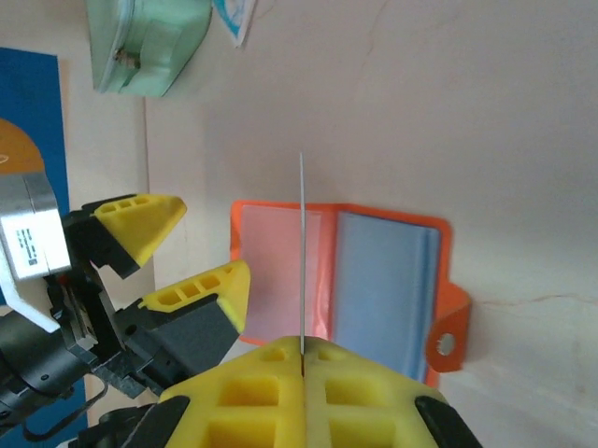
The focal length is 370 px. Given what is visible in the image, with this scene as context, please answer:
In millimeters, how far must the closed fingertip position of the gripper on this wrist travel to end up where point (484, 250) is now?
108

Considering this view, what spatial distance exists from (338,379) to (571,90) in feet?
0.438

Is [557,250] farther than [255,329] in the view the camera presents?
No

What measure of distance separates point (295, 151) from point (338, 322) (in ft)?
0.420

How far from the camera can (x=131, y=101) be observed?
2.237 ft

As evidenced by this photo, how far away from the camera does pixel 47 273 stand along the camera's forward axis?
17.8 centimetres

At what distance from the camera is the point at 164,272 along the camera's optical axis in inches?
24.93

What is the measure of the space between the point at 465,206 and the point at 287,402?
0.449 ft

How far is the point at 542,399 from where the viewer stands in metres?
0.147

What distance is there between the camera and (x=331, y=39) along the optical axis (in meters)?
0.235

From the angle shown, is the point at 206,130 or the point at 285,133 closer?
the point at 285,133

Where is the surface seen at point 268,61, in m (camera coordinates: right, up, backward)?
(-0.023, 0.134, -0.300)

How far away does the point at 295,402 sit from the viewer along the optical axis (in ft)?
0.204

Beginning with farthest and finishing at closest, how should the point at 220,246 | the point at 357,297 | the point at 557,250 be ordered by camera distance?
the point at 220,246 → the point at 357,297 → the point at 557,250

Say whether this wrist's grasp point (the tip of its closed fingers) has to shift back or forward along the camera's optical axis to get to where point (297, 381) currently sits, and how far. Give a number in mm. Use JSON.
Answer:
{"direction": "back", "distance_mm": 25}

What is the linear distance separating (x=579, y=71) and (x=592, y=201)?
0.046m

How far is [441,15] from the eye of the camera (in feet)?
0.558

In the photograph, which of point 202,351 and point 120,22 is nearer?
point 202,351

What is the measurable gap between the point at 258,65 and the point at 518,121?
0.228m

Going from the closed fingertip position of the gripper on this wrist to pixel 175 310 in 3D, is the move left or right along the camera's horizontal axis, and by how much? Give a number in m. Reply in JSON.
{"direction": "left", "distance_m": 0.063}

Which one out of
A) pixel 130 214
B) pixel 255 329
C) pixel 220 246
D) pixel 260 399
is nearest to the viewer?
pixel 260 399

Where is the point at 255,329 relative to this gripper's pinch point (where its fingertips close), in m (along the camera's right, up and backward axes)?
(-0.040, -0.065, -0.250)

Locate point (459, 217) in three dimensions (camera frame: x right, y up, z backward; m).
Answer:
(0.076, 0.003, -0.170)

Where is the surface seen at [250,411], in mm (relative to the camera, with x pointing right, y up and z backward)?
(-8, -31, -60)

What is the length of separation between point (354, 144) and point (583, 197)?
0.123 metres

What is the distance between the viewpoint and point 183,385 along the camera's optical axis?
0.224 ft

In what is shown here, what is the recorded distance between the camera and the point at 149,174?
0.677 meters
